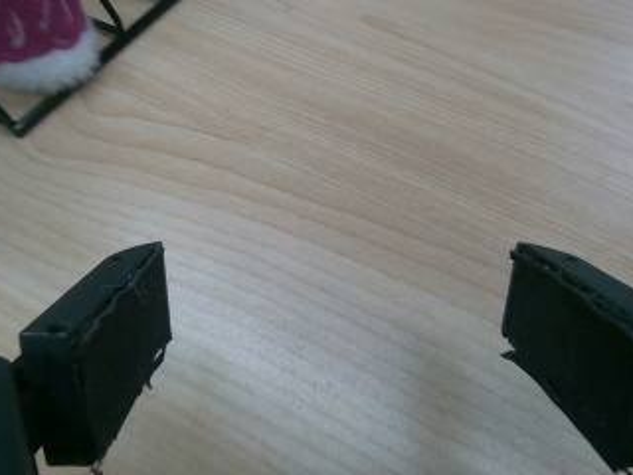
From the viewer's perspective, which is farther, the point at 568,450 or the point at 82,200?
the point at 82,200

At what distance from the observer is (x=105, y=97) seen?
0.566 ft

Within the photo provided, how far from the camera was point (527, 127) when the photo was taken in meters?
0.17

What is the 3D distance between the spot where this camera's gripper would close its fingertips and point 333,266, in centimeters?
2.8

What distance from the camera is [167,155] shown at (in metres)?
0.16

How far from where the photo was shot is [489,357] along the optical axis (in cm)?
12.8

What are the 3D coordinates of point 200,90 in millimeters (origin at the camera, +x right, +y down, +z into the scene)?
(-48, -61, 176)

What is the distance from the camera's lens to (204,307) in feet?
0.43

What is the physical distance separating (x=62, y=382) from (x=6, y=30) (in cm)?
14.7

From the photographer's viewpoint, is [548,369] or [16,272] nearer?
[548,369]

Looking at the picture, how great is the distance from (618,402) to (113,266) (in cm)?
9.1

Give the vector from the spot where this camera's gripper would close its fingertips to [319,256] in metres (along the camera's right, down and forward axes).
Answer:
(-0.003, -0.002, 0.029)

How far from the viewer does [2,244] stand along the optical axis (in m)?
0.14

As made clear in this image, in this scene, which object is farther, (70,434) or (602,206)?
(602,206)

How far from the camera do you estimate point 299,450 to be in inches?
4.51

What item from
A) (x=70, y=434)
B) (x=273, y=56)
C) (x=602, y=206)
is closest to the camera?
(x=70, y=434)

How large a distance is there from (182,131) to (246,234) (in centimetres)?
5.4

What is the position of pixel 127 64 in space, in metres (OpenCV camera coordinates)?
(-0.082, -0.075, 0.183)

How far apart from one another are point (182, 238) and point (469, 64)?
142 mm

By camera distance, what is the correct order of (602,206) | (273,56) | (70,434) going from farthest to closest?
(273,56) → (602,206) → (70,434)

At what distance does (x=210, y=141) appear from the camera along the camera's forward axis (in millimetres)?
163

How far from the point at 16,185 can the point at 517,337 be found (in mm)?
168

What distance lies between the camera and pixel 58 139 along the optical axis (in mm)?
162

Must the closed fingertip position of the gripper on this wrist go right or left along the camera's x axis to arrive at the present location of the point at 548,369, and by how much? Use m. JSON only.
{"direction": "right", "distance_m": 0.041}

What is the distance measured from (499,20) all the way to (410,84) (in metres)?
0.06

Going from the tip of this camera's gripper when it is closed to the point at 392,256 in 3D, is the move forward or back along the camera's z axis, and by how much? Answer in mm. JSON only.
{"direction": "forward", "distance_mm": 30}

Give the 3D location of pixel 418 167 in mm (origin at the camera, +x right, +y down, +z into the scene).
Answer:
(37, -26, 160)
